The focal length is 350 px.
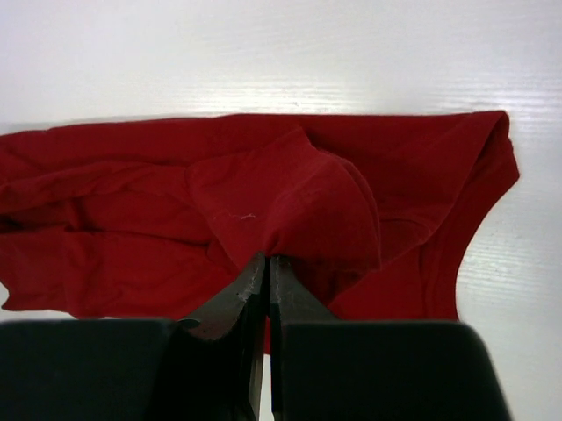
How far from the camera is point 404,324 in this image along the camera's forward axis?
3.3 cm

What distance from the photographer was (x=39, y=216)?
397 mm

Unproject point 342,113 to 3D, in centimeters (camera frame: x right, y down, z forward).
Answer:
(4.7, -8.0, 27.7)

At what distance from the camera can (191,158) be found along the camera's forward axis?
317 mm

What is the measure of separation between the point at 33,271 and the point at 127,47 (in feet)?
0.950

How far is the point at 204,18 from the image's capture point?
0.305m

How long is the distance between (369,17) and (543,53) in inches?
4.67

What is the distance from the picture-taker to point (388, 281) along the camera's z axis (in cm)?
27.9

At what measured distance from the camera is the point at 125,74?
1.142 feet

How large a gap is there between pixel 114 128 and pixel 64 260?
163mm

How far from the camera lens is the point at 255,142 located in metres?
0.295

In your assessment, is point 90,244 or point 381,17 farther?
point 90,244

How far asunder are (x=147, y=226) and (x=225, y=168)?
121 mm

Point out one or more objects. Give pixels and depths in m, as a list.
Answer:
- cloth (395, 175): 0.261 m

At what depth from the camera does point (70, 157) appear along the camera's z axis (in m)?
0.365

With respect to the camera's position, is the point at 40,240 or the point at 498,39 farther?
the point at 40,240

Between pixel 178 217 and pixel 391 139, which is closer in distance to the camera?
pixel 391 139

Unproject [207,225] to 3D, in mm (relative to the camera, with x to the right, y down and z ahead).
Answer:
(-72, 12, 334)
